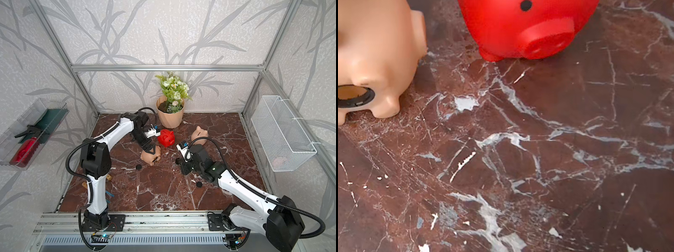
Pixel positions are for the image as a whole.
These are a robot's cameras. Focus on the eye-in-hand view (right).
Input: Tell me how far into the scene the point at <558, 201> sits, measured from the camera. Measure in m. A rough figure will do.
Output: Roughly 0.27 m.
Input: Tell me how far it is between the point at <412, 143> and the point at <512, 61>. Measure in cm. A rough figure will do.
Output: Somewhere around 12 cm.
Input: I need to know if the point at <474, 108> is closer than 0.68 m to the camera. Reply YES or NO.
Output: YES
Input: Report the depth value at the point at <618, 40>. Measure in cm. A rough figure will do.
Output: It's roughly 33 cm from the lens.
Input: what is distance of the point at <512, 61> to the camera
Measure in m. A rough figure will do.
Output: Its depth is about 0.31 m.
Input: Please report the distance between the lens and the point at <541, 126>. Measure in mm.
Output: Looks like 290 mm.
